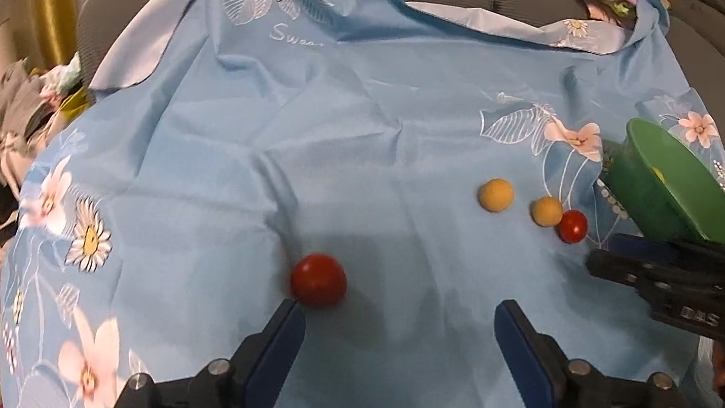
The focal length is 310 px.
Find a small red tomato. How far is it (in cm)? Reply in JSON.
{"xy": [317, 277], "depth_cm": 16.1}
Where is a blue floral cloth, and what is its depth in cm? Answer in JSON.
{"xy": [306, 112], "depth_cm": 24.0}
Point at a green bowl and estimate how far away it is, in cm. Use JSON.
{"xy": [666, 191], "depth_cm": 18.7}
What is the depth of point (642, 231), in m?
0.222
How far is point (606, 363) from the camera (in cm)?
17.4
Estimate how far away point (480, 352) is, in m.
0.173
